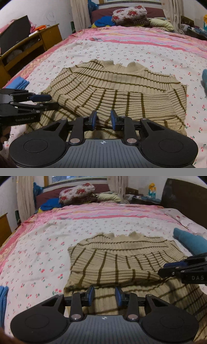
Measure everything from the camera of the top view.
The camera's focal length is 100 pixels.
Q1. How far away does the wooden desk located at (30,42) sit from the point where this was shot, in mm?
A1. Roughly 881 millimetres.

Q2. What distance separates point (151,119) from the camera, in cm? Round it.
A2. 14 centimetres.

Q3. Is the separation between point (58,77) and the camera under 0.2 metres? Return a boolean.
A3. false

